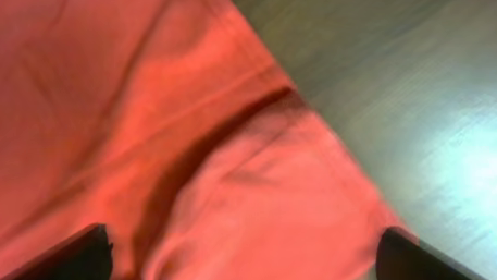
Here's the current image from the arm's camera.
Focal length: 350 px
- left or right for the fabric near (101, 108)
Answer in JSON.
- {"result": "left"}
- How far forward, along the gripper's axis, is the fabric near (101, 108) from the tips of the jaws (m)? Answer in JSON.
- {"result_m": 0.165}
